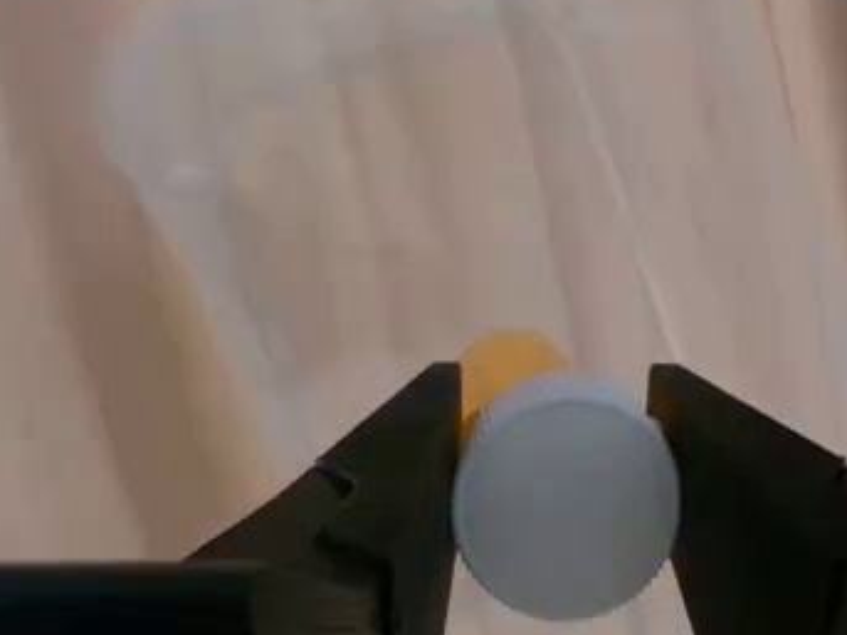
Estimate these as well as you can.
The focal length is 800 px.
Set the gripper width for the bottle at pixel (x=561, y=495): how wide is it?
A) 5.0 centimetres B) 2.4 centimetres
B) 2.4 centimetres
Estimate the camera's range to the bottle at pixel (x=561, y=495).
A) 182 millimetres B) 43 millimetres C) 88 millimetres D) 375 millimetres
C) 88 millimetres
